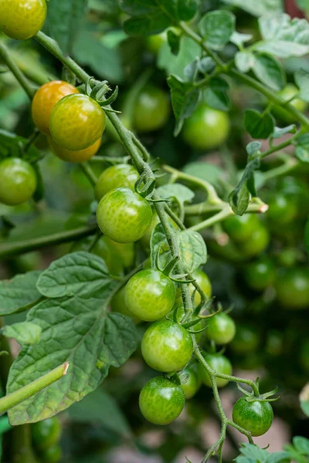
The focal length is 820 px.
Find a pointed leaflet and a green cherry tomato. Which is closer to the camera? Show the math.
Pointed leaflet: at (73, 346), depth ≈ 37.7 cm
Green cherry tomato: at (76, 122), depth ≈ 32.8 cm
Depths: 32.8 < 37.7
Closer to the camera: green cherry tomato
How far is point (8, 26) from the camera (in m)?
0.339
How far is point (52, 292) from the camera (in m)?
0.378
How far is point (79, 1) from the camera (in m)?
0.383
